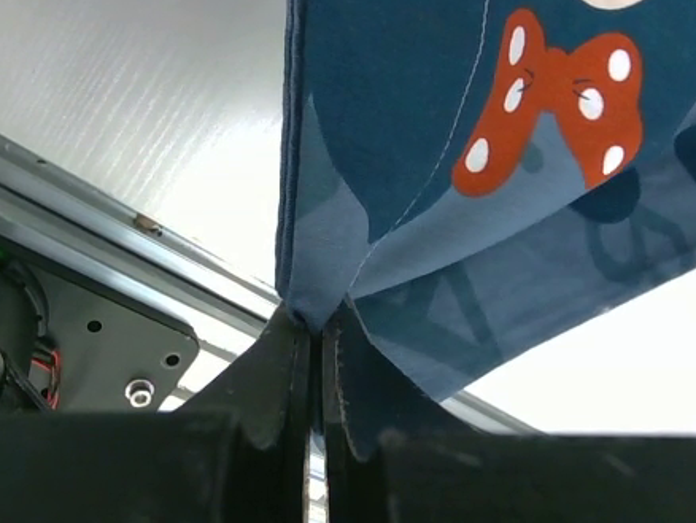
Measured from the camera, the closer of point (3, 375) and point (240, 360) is point (240, 360).
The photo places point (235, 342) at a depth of 0.306 metres.
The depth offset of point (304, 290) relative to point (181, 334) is -0.169 metres.
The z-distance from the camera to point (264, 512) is 0.053 metres.
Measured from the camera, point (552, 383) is 0.397 metres away.
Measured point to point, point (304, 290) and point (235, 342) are 0.195 metres apart.
